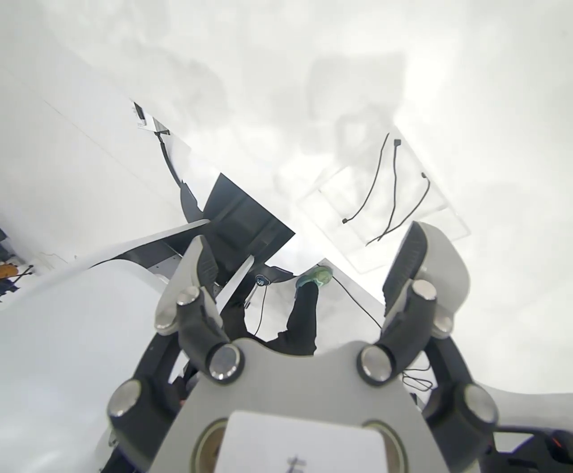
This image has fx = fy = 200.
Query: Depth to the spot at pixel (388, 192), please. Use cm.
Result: ~17.9cm
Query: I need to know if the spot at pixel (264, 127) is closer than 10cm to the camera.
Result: no
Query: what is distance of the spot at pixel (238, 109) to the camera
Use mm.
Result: ~189mm
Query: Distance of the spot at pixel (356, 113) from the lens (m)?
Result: ~0.157m
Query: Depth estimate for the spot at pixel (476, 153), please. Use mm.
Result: ~144mm
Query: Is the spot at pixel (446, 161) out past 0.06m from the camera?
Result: yes
